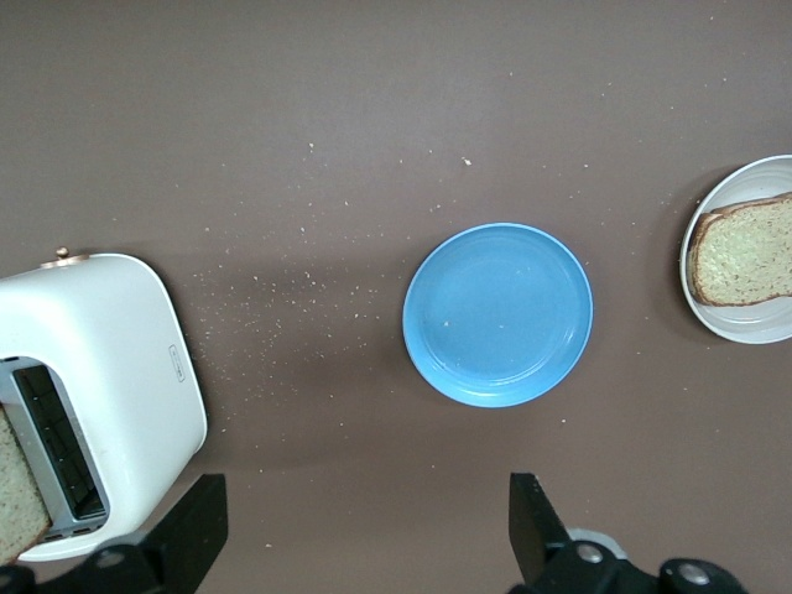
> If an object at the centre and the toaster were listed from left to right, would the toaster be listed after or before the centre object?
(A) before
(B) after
A
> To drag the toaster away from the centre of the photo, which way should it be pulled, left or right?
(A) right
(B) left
B
